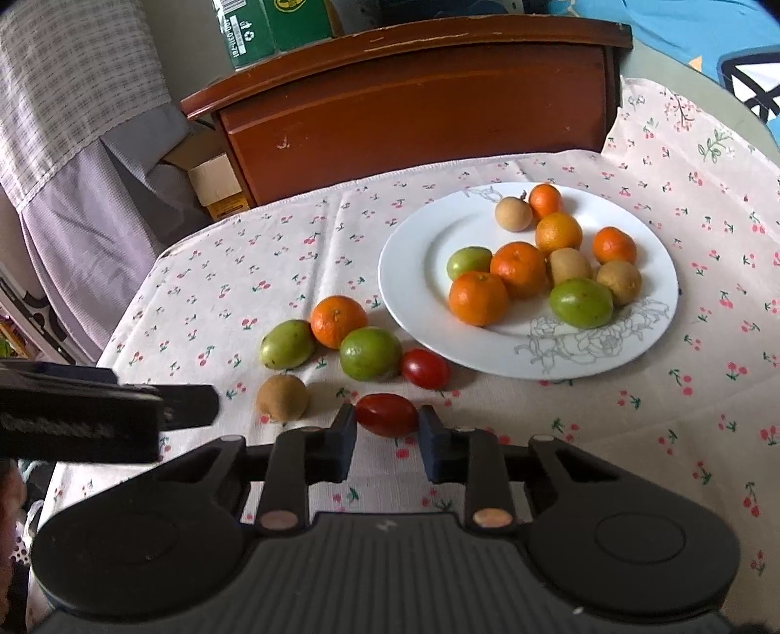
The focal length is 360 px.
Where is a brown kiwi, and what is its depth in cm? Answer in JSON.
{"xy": [282, 398], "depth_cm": 17.6}
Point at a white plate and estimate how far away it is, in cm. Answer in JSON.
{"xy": [419, 272], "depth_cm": 23.6}
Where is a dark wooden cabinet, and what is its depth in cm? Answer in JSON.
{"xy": [415, 107], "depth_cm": 32.0}
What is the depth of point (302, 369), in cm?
21.2
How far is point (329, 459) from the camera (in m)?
0.09
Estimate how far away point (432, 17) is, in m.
0.41
